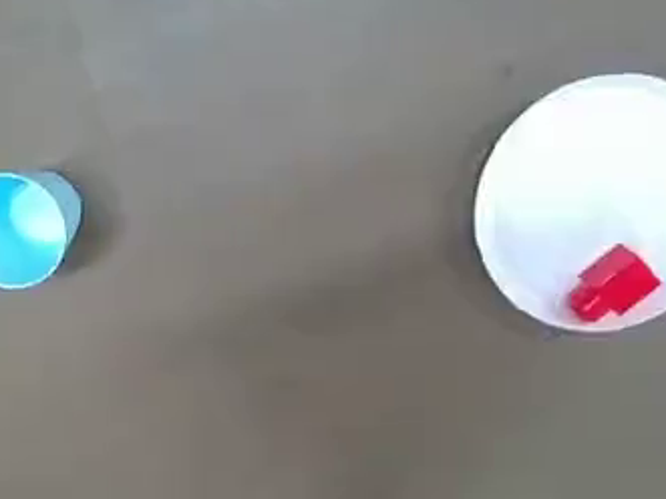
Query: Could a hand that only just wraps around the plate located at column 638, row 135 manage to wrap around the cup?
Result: yes
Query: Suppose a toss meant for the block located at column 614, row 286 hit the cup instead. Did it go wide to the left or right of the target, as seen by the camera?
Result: left
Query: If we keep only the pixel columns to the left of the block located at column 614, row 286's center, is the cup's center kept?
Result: yes
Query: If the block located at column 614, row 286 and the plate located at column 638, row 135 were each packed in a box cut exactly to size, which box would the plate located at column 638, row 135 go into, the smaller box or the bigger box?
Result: the bigger box
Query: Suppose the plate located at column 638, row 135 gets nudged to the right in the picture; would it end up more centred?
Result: no
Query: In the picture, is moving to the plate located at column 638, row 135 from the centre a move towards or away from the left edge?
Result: away from
